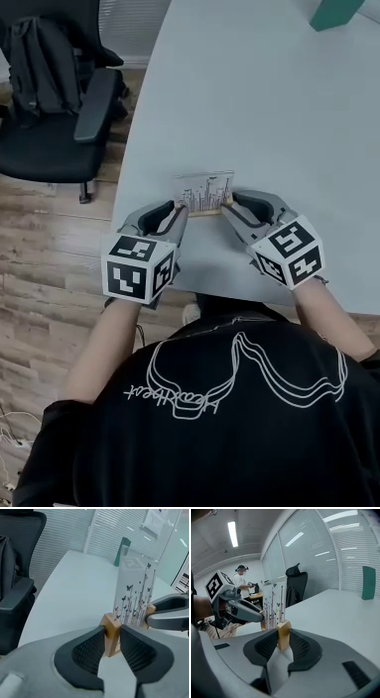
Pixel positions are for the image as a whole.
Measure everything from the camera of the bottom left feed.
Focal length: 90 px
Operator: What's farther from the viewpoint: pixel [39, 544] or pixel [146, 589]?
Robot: Pixel [39, 544], I'd say.
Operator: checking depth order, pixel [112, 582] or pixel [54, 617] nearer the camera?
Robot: Pixel [54, 617] is nearer.
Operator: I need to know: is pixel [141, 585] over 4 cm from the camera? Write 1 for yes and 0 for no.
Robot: 1
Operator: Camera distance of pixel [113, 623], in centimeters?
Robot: It's 11.2 cm away.
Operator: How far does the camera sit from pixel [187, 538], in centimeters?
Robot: Depth: 71.5 cm.
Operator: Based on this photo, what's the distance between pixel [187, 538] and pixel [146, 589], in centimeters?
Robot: 204.2 cm
